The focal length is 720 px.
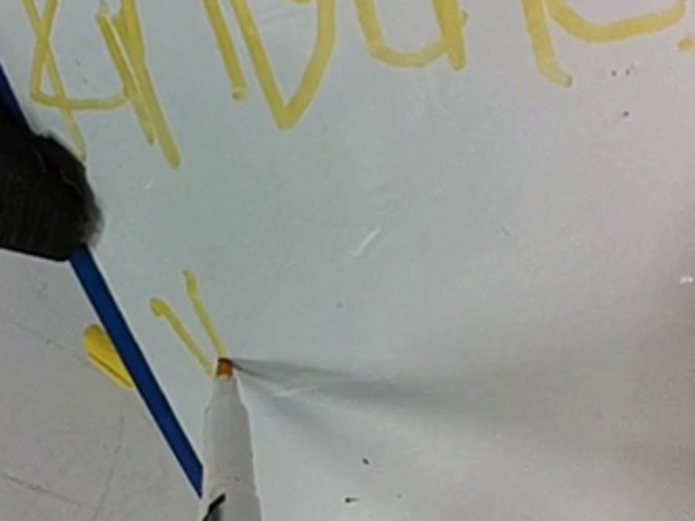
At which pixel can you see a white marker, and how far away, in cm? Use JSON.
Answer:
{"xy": [229, 490], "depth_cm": 11.2}

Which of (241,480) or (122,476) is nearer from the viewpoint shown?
(241,480)

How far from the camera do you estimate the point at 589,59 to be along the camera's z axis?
8.9 cm

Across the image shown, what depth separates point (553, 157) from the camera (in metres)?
0.098

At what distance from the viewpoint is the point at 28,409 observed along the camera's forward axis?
0.307 m

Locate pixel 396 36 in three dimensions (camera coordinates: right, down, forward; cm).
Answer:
(0.7, -3.0, 9.4)

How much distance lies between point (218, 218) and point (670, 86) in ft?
0.244

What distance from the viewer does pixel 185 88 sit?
0.108 metres

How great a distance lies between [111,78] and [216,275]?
4.0 centimetres

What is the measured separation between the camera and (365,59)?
0.097m

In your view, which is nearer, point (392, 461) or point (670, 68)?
point (670, 68)

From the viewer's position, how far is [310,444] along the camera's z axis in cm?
14.6

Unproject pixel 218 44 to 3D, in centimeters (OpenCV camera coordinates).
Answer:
(-1.9, -3.2, 10.2)

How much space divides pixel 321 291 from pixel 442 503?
0.056 metres

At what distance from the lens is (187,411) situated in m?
0.153

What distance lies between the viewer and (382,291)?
0.119 meters

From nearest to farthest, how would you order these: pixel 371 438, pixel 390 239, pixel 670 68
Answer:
pixel 670 68 → pixel 390 239 → pixel 371 438

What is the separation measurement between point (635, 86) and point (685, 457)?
0.070 metres
